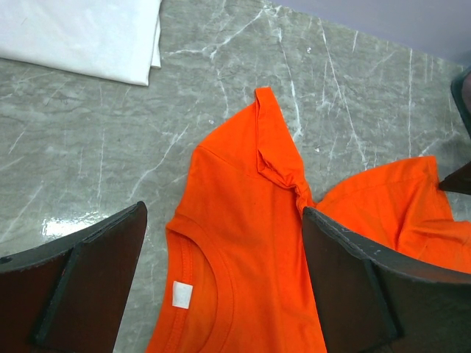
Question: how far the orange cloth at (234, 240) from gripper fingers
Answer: 22.7 cm

